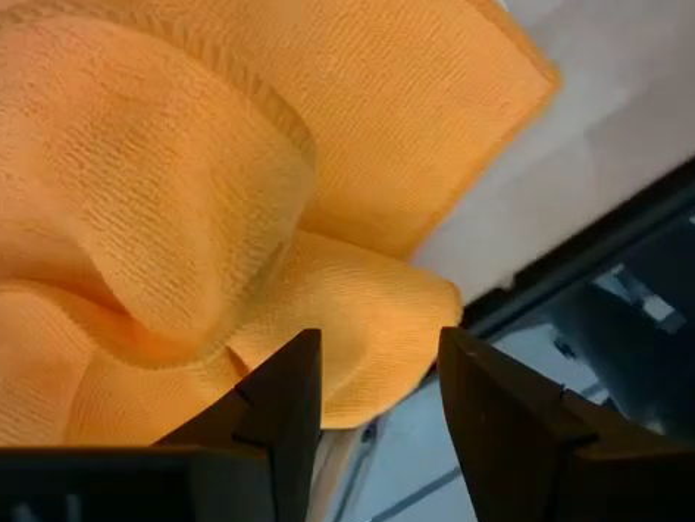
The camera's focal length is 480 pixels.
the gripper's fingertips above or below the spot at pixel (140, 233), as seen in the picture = Below
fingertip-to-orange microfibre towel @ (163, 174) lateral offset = Left 4.9 cm
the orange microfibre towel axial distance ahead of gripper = 1.5 cm
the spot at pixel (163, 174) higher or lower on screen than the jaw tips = Higher
